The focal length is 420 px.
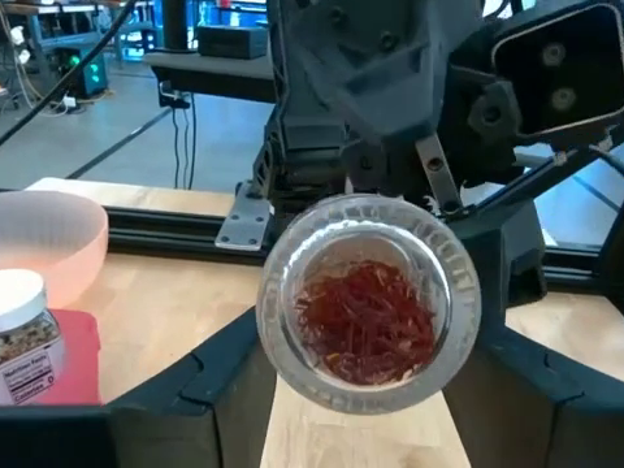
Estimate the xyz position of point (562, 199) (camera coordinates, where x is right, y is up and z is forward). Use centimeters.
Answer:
(173.0, 23.9, 289.7)

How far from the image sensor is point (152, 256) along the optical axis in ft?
1.52

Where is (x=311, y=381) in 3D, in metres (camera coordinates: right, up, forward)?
(0.000, -0.026, 0.073)

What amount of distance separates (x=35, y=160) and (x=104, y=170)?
0.48m

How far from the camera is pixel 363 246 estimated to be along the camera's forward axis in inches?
2.86

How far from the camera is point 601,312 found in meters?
0.44

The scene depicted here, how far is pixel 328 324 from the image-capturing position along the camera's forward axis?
73mm

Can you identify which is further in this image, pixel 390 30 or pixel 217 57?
pixel 217 57

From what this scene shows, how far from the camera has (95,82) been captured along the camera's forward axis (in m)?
4.13

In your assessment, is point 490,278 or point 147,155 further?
point 147,155

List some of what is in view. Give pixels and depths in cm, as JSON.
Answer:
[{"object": "jar", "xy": [367, 303], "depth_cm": 7.2}]

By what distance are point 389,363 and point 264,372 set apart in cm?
2.7

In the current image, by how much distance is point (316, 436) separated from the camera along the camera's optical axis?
0.948 feet

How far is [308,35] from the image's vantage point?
0.461ft

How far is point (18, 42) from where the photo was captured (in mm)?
3559

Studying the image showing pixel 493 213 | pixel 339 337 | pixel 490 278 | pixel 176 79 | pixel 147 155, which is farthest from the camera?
pixel 147 155

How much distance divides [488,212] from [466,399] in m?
0.10

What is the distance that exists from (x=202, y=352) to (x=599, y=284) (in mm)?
517
